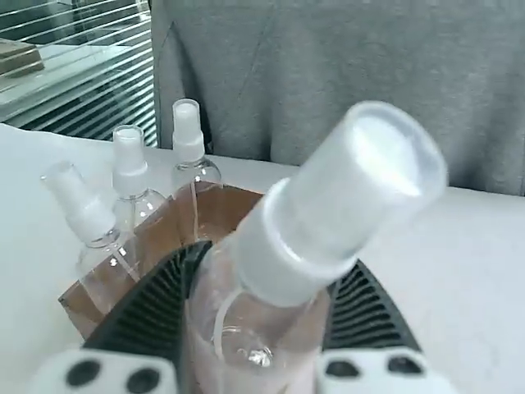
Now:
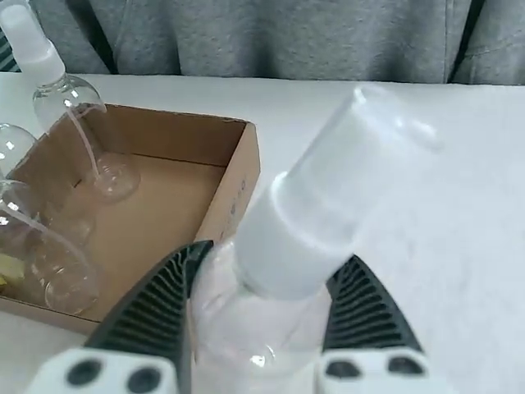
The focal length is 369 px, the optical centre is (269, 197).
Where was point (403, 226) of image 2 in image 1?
[486, 330]
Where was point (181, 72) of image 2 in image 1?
[271, 159]
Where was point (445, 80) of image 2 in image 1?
[520, 194]
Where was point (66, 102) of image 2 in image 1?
[197, 177]
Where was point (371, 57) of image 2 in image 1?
[449, 164]
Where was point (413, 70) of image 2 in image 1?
[489, 180]
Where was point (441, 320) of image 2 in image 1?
out of view
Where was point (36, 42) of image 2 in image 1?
[192, 131]
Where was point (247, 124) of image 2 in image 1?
hidden
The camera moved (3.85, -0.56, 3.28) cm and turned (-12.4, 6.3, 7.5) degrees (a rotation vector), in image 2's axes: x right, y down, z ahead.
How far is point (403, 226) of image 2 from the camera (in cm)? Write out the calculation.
Same point in image 1: (486, 330)
Lens distortion: small
Without the rotation = (486, 330) rotated by (12.4, -6.3, -7.5) degrees = (436, 217)
Parallax in x = 436 - 403 = 33 px
Pixels from centre = 436 - 269 = 167 px
Depth = (focal length × move right - pixels from centre × move ahead) / parallax = (369 × 3.85 - 167 × 3.28) / 33 = (1420.65 - 547.76) / 33 = 872.89 / 33 = 26.5 cm
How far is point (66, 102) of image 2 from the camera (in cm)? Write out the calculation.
Same point in image 1: (197, 177)
Lens distortion: small
Without the rotation = (197, 177) rotated by (12.4, -6.3, -7.5) degrees = (143, 106)
Parallax in x = 143 - 66 = 77 px
Pixels from centre = 143 - 269 = -126 px
Depth = (focal length × move right - pixels from centre × move ahead) / parallax = (369 × 3.85 - (-126) × 3.28) / 77 = (1420.65 - (-413.28)) / 77 = 1833.93 / 77 = 23.8 cm
